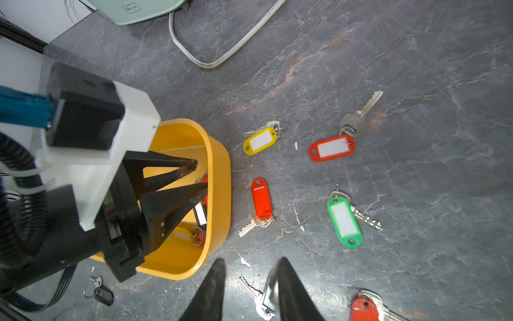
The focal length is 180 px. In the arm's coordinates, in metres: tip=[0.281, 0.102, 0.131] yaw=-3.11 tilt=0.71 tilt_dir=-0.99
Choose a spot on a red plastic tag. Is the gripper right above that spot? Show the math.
Red plastic tag: at (259, 186)
Spot straight below the gripper: (296, 220)
Error right in the picture ≈ -0.046 m
Error up in the picture ≈ 0.035 m
Picture right, in the arm's axes = (cos(yaw), sin(yaw)) = (cos(-3.11), sin(-3.11)) = (-1.000, -0.032)
Picture up, in the arm's axes = (-sin(yaw), cos(yaw)) = (0.032, -1.000)
Move = error right × picture right + error up × picture up = -0.046 × (-1.000, -0.032) + 0.035 × (0.032, -1.000) = (0.047, -0.034) m
Goal = tip + move = (0.281, 0.102) + (0.047, -0.034) = (0.328, 0.068) m
Length of the move = √(0.047² + (-0.034)²) = 0.058 m
Lined up (within 0.02 m)? 0.058 ≥ 0.02, so no
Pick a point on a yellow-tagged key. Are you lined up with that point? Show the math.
Yellow-tagged key: at (262, 139)
Spot straight below the gripper: (296, 220)
Error right in the picture ≈ -0.041 m
Error up in the picture ≈ 0.091 m
Picture right, in the arm's axes = (cos(yaw), sin(yaw)) = (cos(-3.11), sin(-3.11)) = (-1.000, -0.032)
Picture up, in the arm's axes = (-sin(yaw), cos(yaw)) = (0.032, -1.000)
Move = error right × picture right + error up × picture up = -0.041 × (-1.000, -0.032) + 0.091 × (0.032, -1.000) = (0.044, -0.090) m
Goal = tip + move = (0.281, 0.102) + (0.044, -0.090) = (0.325, 0.012) m
Length of the move = √(0.044² + (-0.090)²) = 0.100 m
Lined up (within 0.02 m)? 0.100 ≥ 0.02, so no
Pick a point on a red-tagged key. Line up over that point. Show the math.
Red-tagged key: at (339, 146)
Spot straight below the gripper: (296, 220)
Error right in the picture ≈ 0.048 m
Error up in the picture ≈ 0.078 m
Picture right, in the arm's axes = (cos(yaw), sin(yaw)) = (cos(-3.11), sin(-3.11)) = (-1.000, -0.032)
Picture up, in the arm's axes = (-sin(yaw), cos(yaw)) = (0.032, -1.000)
Move = error right × picture right + error up × picture up = 0.048 × (-1.000, -0.032) + 0.078 × (0.032, -1.000) = (-0.046, -0.080) m
Goal = tip + move = (0.281, 0.102) + (-0.046, -0.080) = (0.235, 0.022) m
Length of the move = √((-0.046)² + (-0.080)²) = 0.092 m
Already lined up (within 0.02 m)? 0.092 ≥ 0.02, so no
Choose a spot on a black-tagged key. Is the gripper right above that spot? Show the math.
Black-tagged key: at (104, 295)
Spot straight below the gripper: (296, 220)
Error right in the picture ≈ -0.343 m
Error up in the picture ≈ -0.149 m
Picture right, in the arm's axes = (cos(yaw), sin(yaw)) = (cos(-3.11), sin(-3.11)) = (-1.000, -0.032)
Picture up, in the arm's axes = (-sin(yaw), cos(yaw)) = (0.032, -1.000)
Move = error right × picture right + error up × picture up = -0.343 × (-1.000, -0.032) + (-0.149) × (0.032, -1.000) = (0.338, 0.160) m
Goal = tip + move = (0.281, 0.102) + (0.338, 0.160) = (0.619, 0.262) m
Length of the move = √(0.338² + 0.160²) = 0.374 m
Lined up (within 0.02 m)? 0.374 ≥ 0.02, so no
